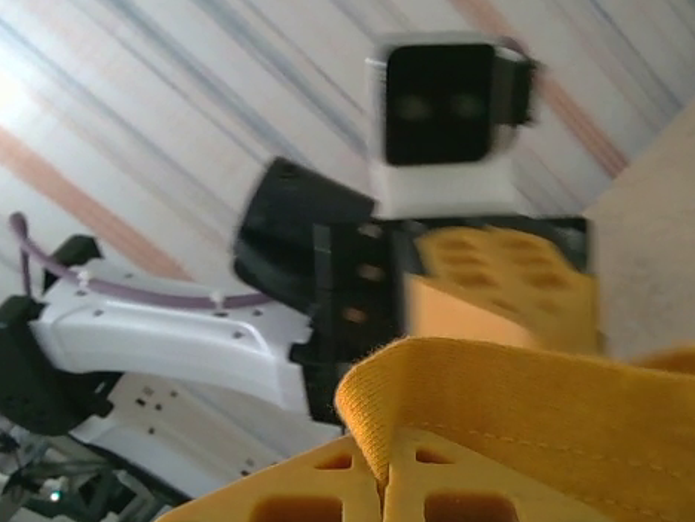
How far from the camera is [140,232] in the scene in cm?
77.6

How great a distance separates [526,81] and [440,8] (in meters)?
0.590

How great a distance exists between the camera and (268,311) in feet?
1.153

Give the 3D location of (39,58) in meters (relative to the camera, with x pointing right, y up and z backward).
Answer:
(-0.363, 0.238, -0.702)

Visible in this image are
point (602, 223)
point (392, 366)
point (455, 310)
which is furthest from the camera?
point (602, 223)

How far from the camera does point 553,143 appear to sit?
78.4cm

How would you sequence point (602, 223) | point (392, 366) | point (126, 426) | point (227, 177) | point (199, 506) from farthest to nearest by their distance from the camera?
point (227, 177) → point (602, 223) → point (126, 426) → point (392, 366) → point (199, 506)

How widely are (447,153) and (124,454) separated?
1.242 feet

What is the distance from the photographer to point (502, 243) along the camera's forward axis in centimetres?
17.6

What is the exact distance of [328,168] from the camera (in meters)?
0.770

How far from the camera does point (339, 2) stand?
2.324 ft

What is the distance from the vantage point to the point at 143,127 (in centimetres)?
73.5

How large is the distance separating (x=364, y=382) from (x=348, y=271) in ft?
0.378

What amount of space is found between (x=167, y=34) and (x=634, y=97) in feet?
2.019

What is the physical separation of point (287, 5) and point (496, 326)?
0.664 metres

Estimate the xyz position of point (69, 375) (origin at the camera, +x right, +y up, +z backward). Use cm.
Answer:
(-18.9, -7.8, -40.9)

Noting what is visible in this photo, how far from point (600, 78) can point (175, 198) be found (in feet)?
1.922

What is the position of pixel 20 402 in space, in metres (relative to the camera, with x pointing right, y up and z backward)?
(-0.223, -0.096, -0.413)

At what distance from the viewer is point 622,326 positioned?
0.561 meters

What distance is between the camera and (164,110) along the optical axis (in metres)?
0.731

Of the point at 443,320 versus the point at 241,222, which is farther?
the point at 241,222

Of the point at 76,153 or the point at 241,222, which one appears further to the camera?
the point at 76,153

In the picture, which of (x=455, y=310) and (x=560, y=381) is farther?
(x=455, y=310)
